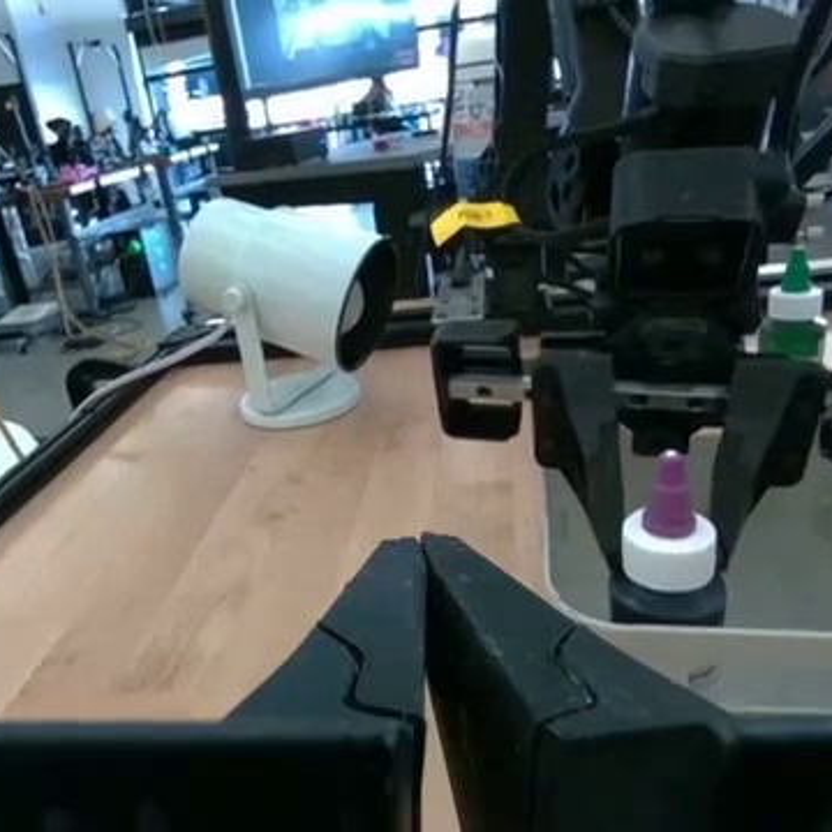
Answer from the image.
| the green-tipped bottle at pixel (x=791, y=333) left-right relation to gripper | Right. |
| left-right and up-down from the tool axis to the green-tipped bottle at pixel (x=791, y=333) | Right: 26.1 cm and down: 4.7 cm. |
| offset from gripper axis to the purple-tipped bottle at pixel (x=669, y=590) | Right: 9.2 cm and down: 7.3 cm. |
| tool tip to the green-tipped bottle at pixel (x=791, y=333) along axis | 34.8 cm. |
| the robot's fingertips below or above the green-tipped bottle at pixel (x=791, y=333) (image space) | Below. |
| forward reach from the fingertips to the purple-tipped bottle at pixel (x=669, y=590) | 10.6 cm. |
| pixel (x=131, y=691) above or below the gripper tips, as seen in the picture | Below. |
